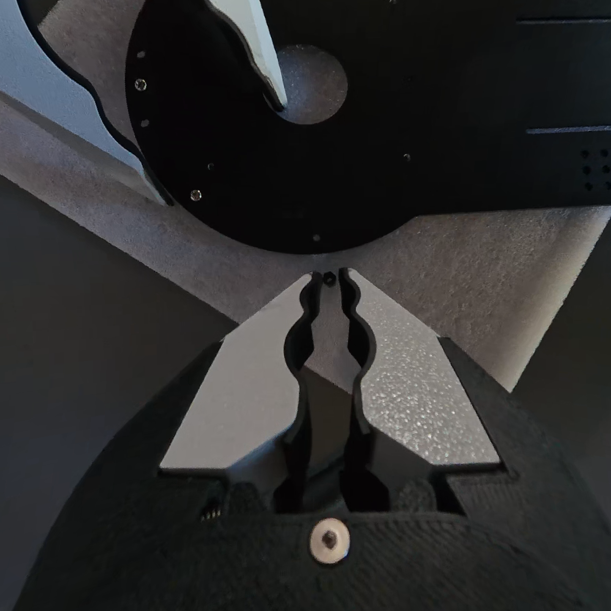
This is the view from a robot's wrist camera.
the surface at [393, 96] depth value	0.16 m
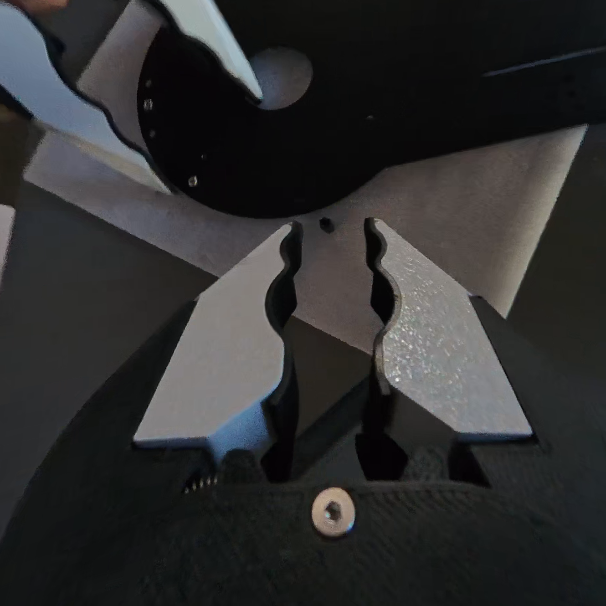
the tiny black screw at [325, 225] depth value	0.18 m
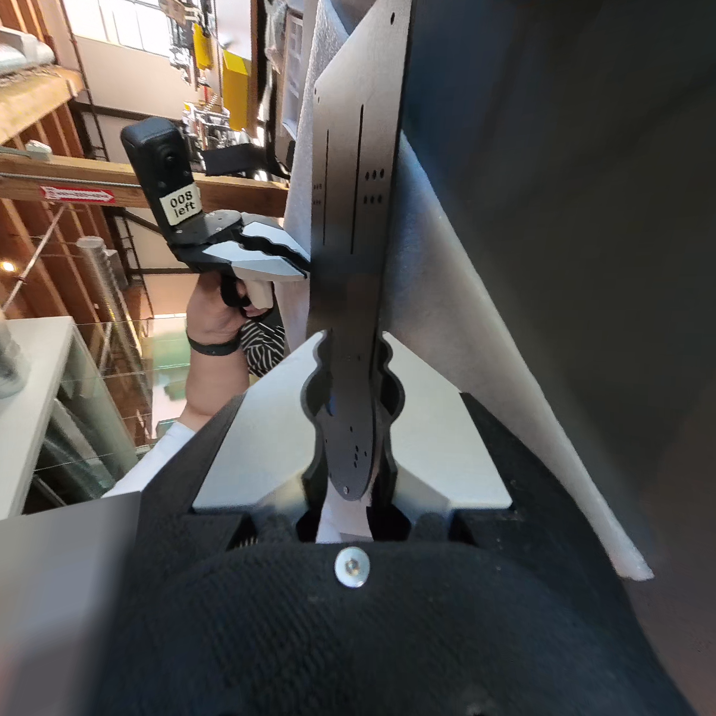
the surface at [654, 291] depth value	0.07 m
